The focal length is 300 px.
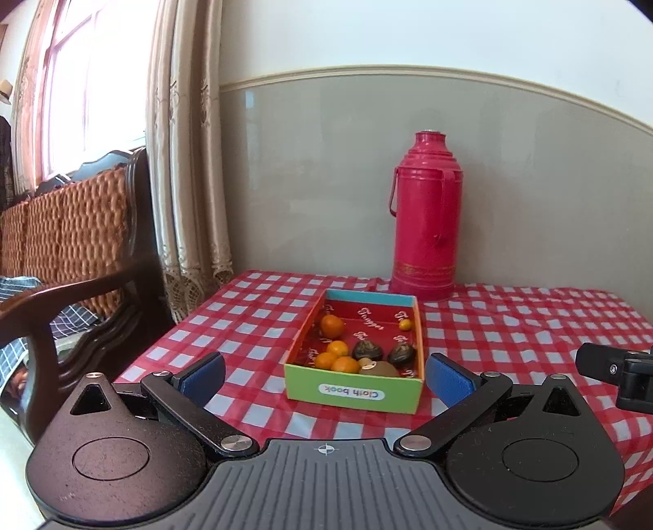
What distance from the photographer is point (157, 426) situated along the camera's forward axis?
6.1 centimetres

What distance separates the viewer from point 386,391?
32.7 cm

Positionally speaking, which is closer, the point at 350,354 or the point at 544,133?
the point at 350,354

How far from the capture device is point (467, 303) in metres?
0.617

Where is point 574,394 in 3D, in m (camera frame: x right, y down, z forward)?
(0.082, 0.037, 0.069)

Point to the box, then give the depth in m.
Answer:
(354, 391), 0.336 m

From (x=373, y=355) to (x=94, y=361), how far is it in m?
0.695

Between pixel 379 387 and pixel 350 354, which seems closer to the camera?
pixel 379 387

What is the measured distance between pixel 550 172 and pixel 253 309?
0.801 m

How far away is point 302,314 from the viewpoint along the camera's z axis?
587 millimetres

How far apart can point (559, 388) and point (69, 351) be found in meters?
0.891

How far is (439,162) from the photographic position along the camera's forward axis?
1.756ft

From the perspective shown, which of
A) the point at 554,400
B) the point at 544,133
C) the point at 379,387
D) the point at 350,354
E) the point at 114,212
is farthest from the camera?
the point at 114,212

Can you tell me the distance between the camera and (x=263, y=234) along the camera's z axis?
2.749 feet

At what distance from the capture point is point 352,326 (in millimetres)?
540

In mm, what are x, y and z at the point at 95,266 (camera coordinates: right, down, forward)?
(-744, -49, 783)

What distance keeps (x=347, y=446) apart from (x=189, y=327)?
544 mm

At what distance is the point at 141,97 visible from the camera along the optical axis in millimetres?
863
